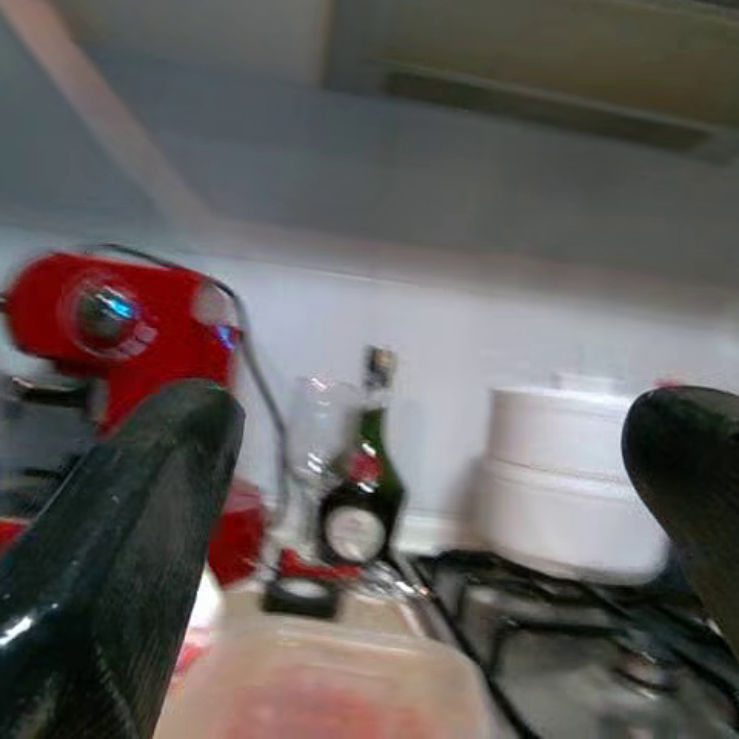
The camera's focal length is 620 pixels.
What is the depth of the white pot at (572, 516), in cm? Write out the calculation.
Physical size ≈ 9.3 cm
Edge pixels: (563, 578), (579, 477)
Size in the image = √((579 − 563)² + (578 − 477)²) = 102 px
Depth = focal length × physical size ÷ size in the image = 620 × 9.3 ÷ 102 = 56.5 cm
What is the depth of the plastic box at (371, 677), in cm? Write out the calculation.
Physical size ≈ 13.8 cm
Edge pixels: (187, 677), (478, 677)
Size in the image = 478 − 187 = 291 px
Depth = focal length × physical size ÷ size in the image = 620 × 13.8 ÷ 291 = 29.4 cm
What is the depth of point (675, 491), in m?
0.087
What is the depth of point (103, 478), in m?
0.066
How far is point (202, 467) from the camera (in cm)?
8.2
